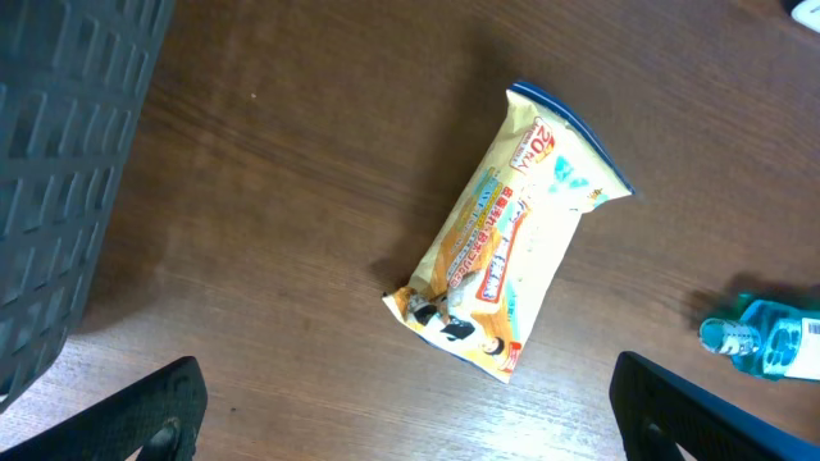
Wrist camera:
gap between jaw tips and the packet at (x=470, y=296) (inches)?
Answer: 8.1 in.
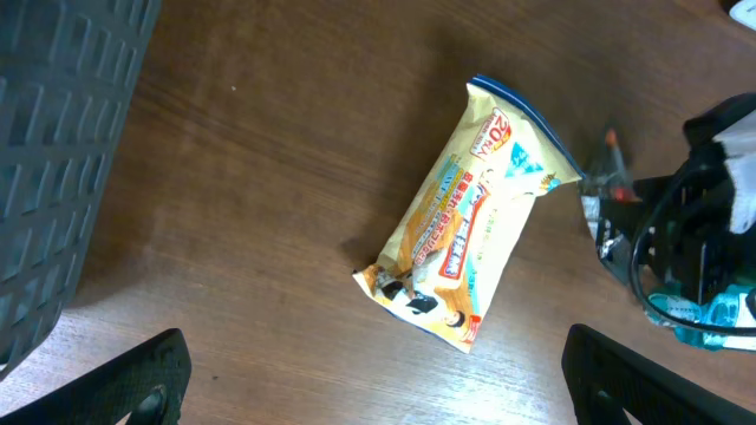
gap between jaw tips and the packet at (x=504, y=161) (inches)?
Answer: 9.7 in.
